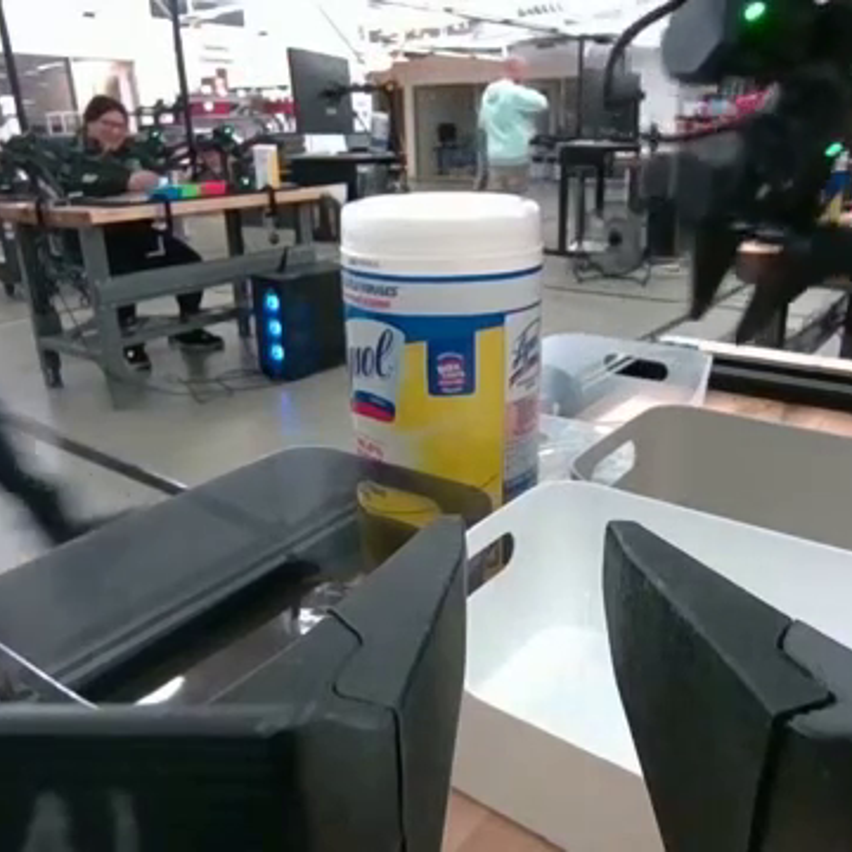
Query: How far away along the pointing direction is the white tray at 547,765 from the gripper fingertips? (in cm)
Result: 11.1 centimeters
Query: From the wrist camera's point of view, how high or low is the white tray at 547,765 relative to the gripper's aim? (in cm)
Result: down: 14.1 centimeters
Query: Please say if the white tray at 547,765 is on the left or right of the tool.
Result: right
